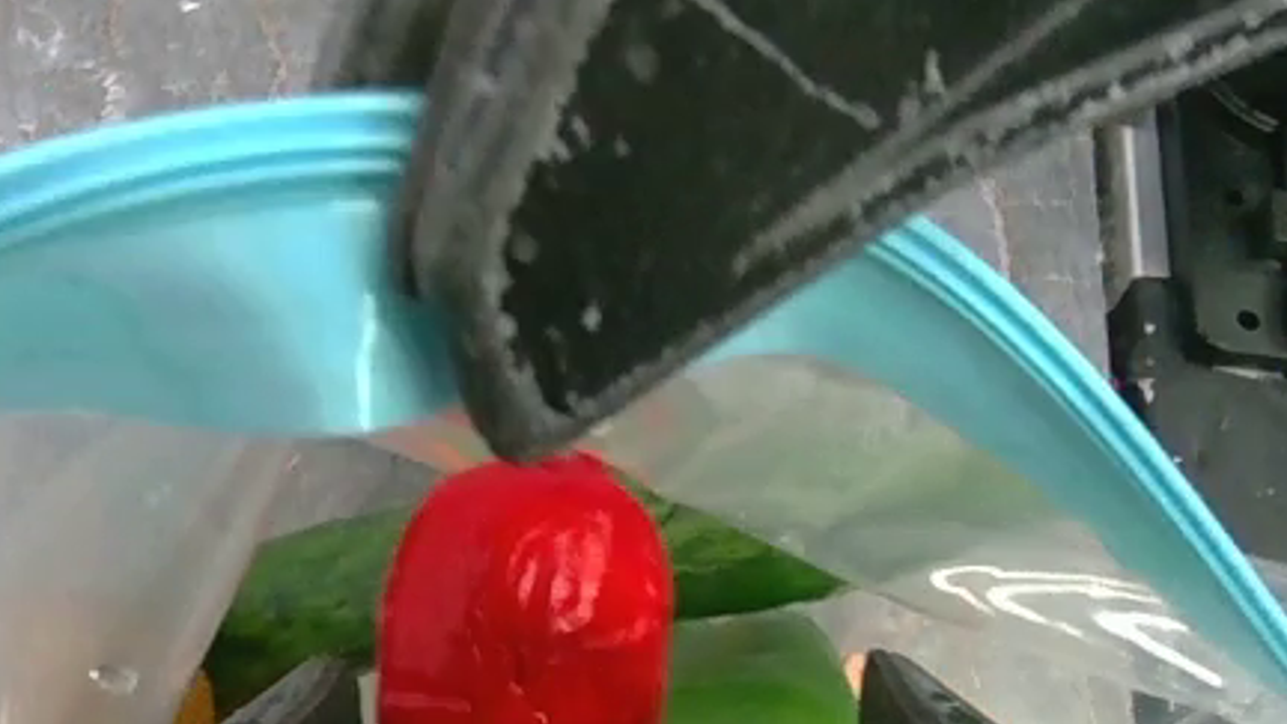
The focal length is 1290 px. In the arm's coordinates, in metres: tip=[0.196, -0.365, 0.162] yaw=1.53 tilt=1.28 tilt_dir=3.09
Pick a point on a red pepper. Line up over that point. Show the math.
Red pepper: at (525, 594)
Going straight down, the gripper lands at: (605, 685)
Gap right in the picture ≈ -0.008 m
Gap up in the picture ≈ 0.001 m
Picture right, in the arm's axes = (cos(yaw), sin(yaw)) = (cos(1.53), sin(1.53)) = (0.041, 0.999)
Picture up, in the arm's axes = (-sin(yaw), cos(yaw)) = (-0.999, 0.041)
Move = gap right * picture right + gap up * picture up = -0.008 * (0.041, 0.999) + 0.001 * (-0.999, 0.041) = (-0.001, -0.008) m
Goal = tip + move = (0.196, -0.365) + (-0.001, -0.008) = (0.195, -0.373) m
Length of the move = sqrt((-0.001)^2 + (-0.008)^2) = 0.008 m
Lined up before moving (within 0.02 m)? 0.008 < 0.02, so yes
